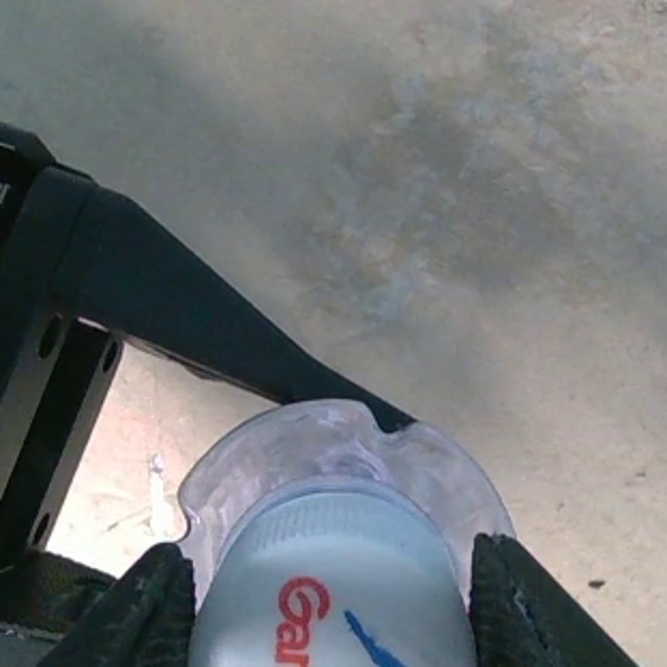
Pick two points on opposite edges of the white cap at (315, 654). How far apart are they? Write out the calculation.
Physical size: about 3.0 cm
Endpoints: (191, 654), (472, 654)
Apparent size = 472 - 191 = 281 px
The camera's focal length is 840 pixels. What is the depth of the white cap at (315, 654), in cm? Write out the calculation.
Depth = focal length * physical size / apparent size = 840 * 3.0 / 281 = 9.0 cm
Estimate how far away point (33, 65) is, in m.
0.300
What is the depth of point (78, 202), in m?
0.142
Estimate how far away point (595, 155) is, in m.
0.287
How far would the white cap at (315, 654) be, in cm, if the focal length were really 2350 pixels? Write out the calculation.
Depth = focal length * physical size / apparent size = 2350 * 3.0 / 281 = 25.1 cm
